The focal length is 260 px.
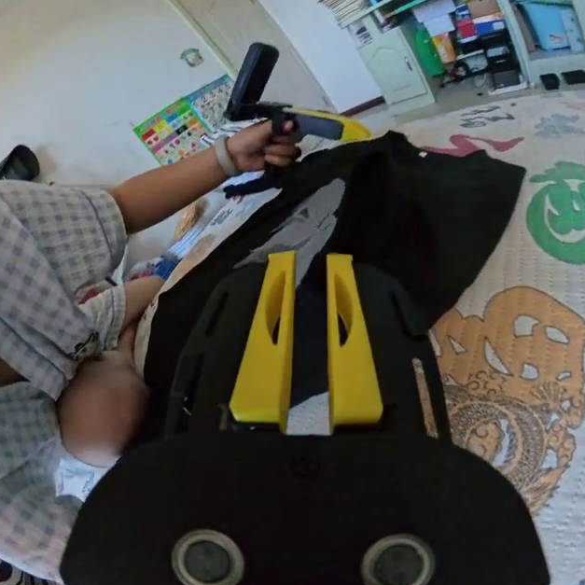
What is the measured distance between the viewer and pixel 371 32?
1.119m

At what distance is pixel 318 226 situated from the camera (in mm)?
372

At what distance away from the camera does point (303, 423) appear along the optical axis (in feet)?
0.662

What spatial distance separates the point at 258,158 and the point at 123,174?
149.0cm

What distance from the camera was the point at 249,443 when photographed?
52 mm

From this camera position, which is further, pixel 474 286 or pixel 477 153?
pixel 477 153

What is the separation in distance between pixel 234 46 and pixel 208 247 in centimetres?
207.7

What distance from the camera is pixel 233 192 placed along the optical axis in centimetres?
80.3

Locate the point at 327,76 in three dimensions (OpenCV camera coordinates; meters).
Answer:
(0.322, -2.101, 1.985)

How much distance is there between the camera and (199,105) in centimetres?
151.4

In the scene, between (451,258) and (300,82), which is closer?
(451,258)

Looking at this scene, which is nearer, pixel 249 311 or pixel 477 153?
pixel 249 311

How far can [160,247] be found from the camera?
154.3 cm

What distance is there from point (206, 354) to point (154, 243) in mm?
1706

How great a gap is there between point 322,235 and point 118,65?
201.3 centimetres

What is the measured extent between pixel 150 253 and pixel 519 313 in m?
1.745

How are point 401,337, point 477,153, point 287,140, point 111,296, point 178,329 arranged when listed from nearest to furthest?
point 401,337, point 477,153, point 287,140, point 178,329, point 111,296

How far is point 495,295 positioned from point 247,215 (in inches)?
23.11

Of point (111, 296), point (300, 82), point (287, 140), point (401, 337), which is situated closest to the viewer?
point (401, 337)

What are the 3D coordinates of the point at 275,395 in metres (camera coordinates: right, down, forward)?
(-0.005, 0.027, 0.067)

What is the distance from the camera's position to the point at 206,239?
2.404 feet

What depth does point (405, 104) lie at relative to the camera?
57.09 inches

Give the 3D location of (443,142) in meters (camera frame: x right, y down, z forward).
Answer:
(0.234, -0.227, 0.318)
